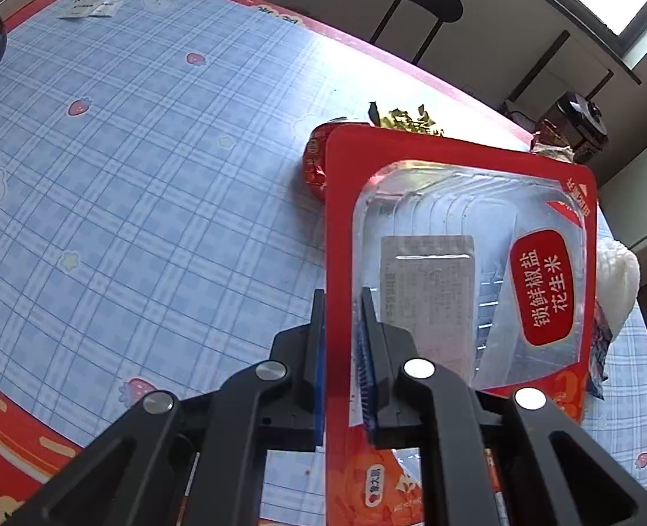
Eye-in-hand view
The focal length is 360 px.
The z-distance from the camera to the spot at (x=147, y=286) is 26.0 cm.
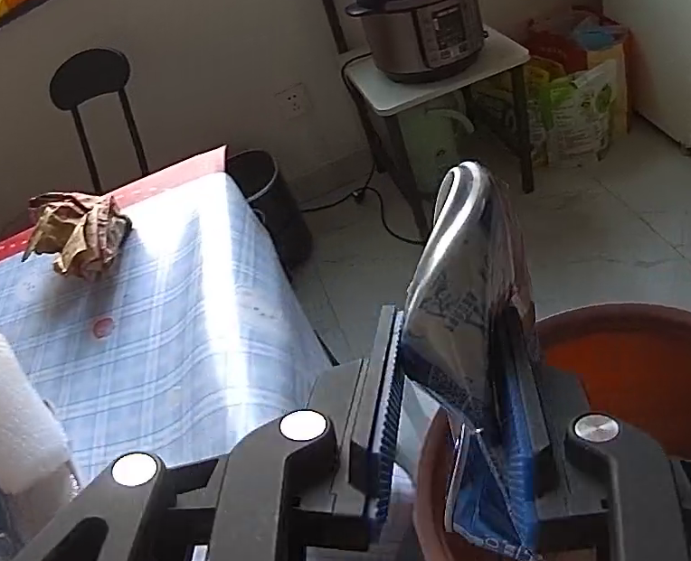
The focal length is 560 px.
The z-distance from the camera to the spot at (x=136, y=57) is 131.3 cm.
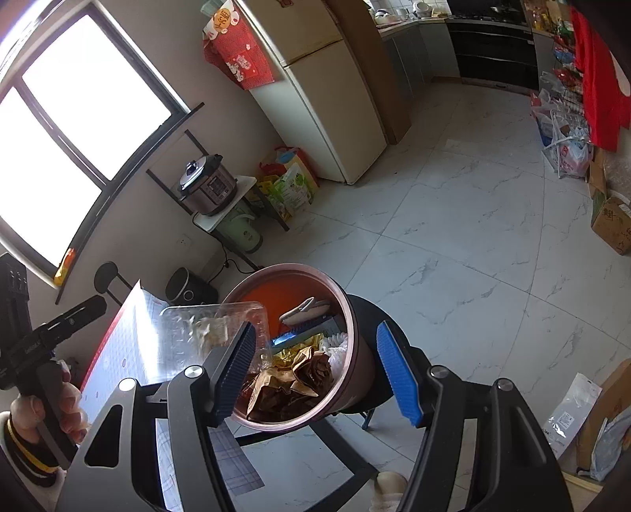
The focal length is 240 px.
The z-distance from the camera to the spot at (x=331, y=253) is 130.7 cm.
